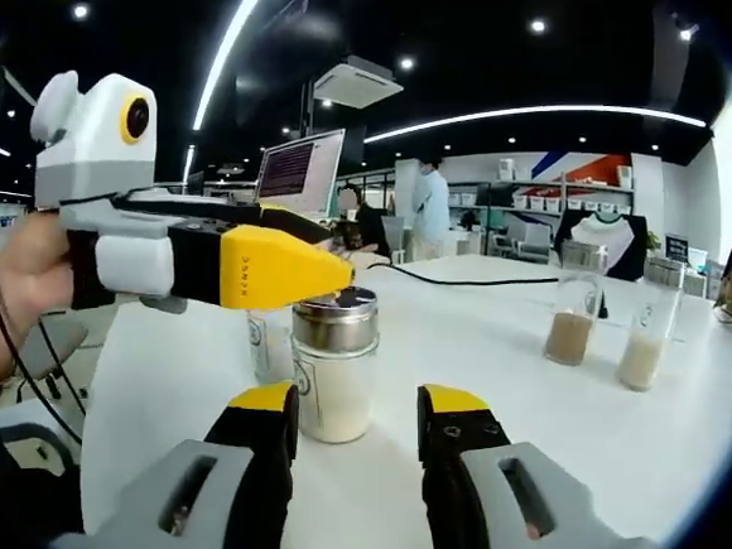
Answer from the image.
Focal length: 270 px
The picture puts point (256,297) at a depth of 8.5 cm.
The camera is separated from point (413,491) by 10.2 cm.
The camera's distance to point (452,263) comes out to 82.7 cm.
The estimated depth of point (277,274) from the camera is 8.6 cm.
The direct distance between point (555,167) and point (413,491) works out to 565.7 cm.
Along the camera's viewing axis, point (569,152) is 358.4 cm out.
Point (555,167) sits 387.0 cm from the camera.
The picture puts point (362,452) at a depth of 13.2 cm.
